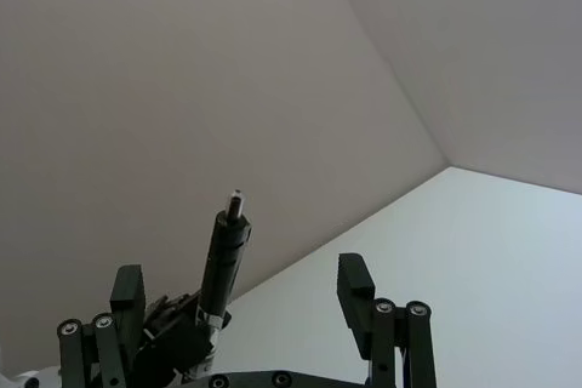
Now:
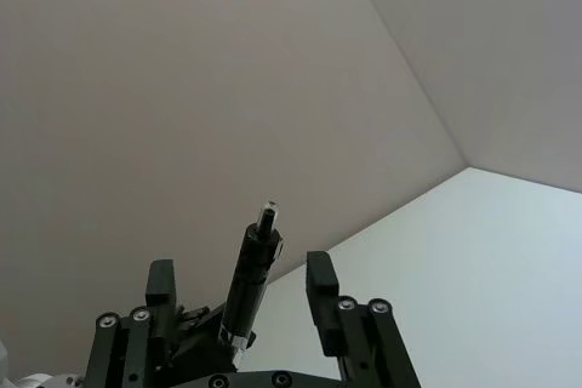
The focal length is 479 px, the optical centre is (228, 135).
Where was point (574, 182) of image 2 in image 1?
[548, 178]
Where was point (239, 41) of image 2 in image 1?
[226, 46]
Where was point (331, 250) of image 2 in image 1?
[319, 249]
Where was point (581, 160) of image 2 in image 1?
[553, 157]
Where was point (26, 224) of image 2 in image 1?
[18, 229]
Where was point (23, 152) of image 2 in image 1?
[15, 157]
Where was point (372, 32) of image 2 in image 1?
[356, 35]
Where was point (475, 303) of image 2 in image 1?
[453, 296]
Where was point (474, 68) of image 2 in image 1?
[452, 69]
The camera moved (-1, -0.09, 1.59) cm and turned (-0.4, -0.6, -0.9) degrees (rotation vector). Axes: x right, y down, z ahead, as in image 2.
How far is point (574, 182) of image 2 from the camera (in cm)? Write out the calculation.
In image 1: (548, 178)
Lens distortion: small
Without the rotation = (548, 178) rotated by (0.4, 0.6, 0.9) degrees = (554, 180)
Shift in x = 554 - 574 = -20 px
Pixels from centre = 554 - 228 = 326 px
Depth = (focal length × move right - pixels from centre × move ahead) / shift = (479 × (-1) - 326 × 1.59) / (-20) = (-479 - 518.34) / (-20) = -997.34 / (-20) = 49.9 cm
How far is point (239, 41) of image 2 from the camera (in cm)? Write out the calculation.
In image 1: (226, 46)
Lens distortion: small
Without the rotation = (226, 46) rotated by (0.4, 0.6, 0.9) degrees = (232, 43)
Shift in x = 232 - 239 = -7 px, too small to triangulate
Depth ≈ 74.1 cm
